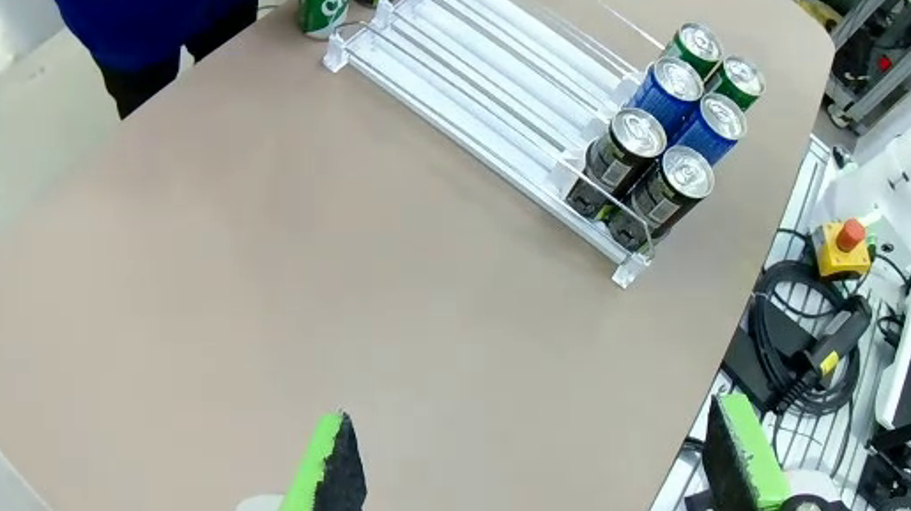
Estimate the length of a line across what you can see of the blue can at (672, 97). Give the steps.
True span ~ 5.3 cm
Edge pixels: (644, 77), (692, 111)
Span in pixels = sqrt((692 - 644)**2 + (111 - 77)**2) = 59 px
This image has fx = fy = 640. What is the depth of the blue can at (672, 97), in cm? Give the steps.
Distance from the camera = focal length * true span / span in pixels = 640 * 5.3 / 59 = 57.5 cm
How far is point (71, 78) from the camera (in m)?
1.479
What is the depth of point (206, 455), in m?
0.435
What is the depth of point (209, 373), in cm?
46.3
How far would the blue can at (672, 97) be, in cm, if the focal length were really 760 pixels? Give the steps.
Distance from the camera = focal length * true span / span in pixels = 760 * 5.3 / 59 = 68.3 cm
